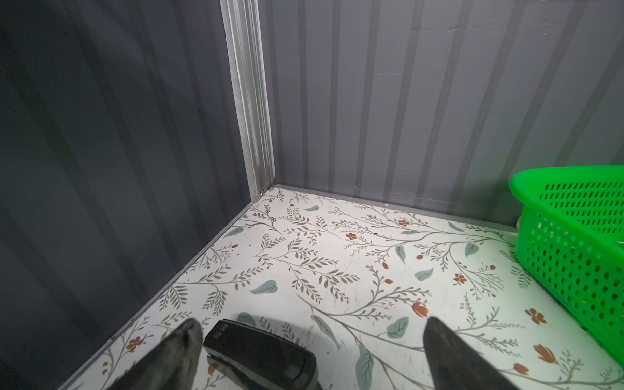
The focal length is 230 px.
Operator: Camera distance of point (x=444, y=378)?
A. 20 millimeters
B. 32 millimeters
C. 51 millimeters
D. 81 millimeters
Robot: D
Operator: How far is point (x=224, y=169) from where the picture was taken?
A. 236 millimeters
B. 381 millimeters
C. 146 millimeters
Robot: B
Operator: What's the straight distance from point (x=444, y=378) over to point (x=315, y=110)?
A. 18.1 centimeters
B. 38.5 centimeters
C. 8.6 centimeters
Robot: B
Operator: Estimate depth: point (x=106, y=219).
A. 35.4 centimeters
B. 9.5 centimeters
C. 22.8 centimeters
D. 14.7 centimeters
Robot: C
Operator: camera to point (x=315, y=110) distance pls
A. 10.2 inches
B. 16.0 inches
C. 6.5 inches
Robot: B
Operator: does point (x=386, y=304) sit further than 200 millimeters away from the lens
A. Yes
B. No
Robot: A
